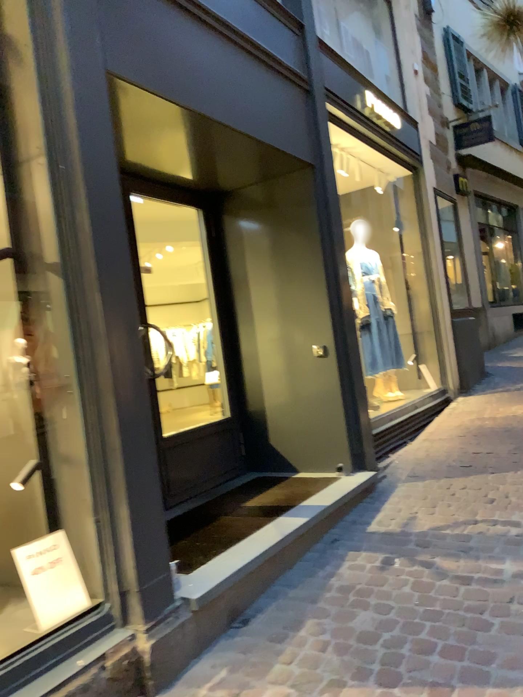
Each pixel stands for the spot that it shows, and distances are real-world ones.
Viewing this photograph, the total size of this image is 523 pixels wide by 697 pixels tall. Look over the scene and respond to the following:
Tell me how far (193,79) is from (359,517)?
2.66 meters

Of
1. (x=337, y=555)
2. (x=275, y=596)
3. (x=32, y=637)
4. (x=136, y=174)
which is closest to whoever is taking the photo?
(x=32, y=637)

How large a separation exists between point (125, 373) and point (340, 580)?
1.44 m

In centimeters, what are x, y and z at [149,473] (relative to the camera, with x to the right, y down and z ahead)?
(-44, 53, 229)

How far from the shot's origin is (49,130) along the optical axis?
90.2 inches

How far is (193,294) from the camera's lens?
4.72 m

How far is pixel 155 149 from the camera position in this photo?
11.0 ft

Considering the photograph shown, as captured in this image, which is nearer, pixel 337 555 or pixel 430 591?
pixel 430 591

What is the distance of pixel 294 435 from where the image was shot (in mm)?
4355

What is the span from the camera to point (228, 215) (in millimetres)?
4484

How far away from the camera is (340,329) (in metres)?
4.17

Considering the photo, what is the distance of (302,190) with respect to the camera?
422cm

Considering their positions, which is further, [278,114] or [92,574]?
[278,114]

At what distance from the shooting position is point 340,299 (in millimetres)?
4184

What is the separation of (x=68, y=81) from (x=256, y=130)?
1500 millimetres

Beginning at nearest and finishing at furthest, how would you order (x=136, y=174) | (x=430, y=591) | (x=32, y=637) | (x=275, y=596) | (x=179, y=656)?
(x=32, y=637) < (x=179, y=656) < (x=430, y=591) < (x=275, y=596) < (x=136, y=174)

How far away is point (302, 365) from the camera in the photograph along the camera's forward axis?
430 centimetres

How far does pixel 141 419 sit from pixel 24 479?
0.67 metres

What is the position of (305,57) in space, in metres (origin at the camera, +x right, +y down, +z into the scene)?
(0.33, -2.09, 4.24)

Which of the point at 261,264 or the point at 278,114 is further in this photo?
the point at 261,264

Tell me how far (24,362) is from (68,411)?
0.37 m

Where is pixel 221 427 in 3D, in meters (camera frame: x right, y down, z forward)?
(-0.30, 0.66, 4.38)

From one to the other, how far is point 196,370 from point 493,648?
10.2 feet
